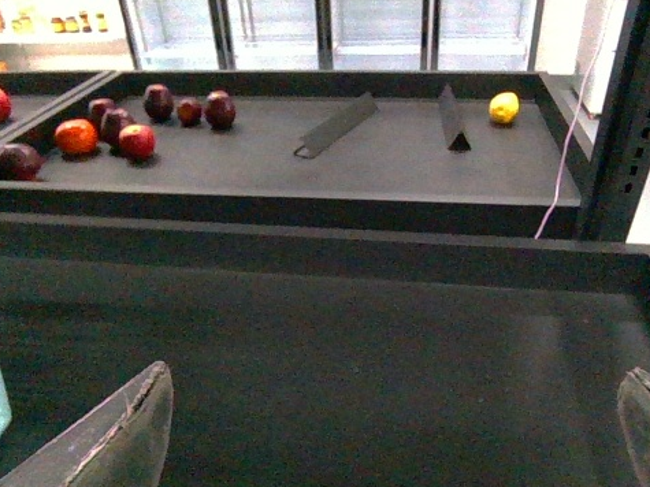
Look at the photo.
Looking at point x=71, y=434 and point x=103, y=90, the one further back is point x=103, y=90.
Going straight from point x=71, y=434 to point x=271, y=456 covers 513 mm.
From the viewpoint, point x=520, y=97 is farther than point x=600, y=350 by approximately 761 mm.
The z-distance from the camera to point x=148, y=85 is 1600 mm.
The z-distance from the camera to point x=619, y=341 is 668 mm.
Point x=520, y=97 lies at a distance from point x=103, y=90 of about 1117 mm.
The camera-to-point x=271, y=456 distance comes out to 551 mm.
